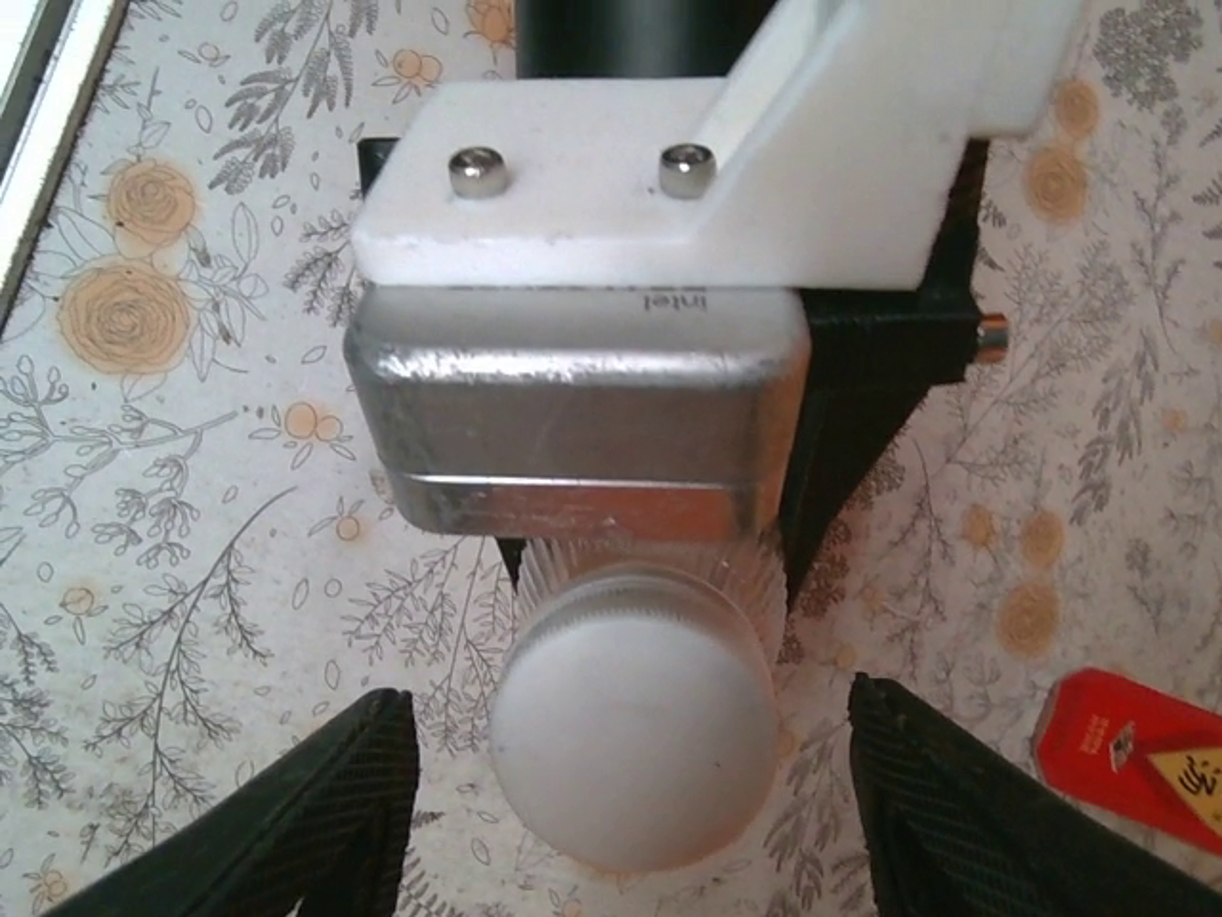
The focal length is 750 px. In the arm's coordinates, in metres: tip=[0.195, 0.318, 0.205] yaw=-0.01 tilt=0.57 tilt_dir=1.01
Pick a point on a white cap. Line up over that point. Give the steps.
White cap: at (634, 725)
Spot straight below the gripper: (629, 714)
Gap right in the image: about 0.001 m
Gap up in the image: about -0.002 m
Image right, in the arm's axes = (cos(yaw), sin(yaw)) = (cos(-0.01), sin(-0.01)) = (1.000, -0.010)
Image up, in the arm's axes = (-sin(yaw), cos(yaw)) = (0.010, 1.000)
Move = gap right * image right + gap up * image up = 0.001 * (1.000, -0.010) + (-0.002) * (0.010, 1.000) = (0.001, -0.002) m
Target = tip + move = (0.195, 0.318) + (0.001, -0.002) = (0.196, 0.316) m
Length of the move = sqrt(0.001^2 + (-0.002)^2) = 0.002 m
Lined up before moving (within 0.02 m)? 0.002 < 0.02, so yes
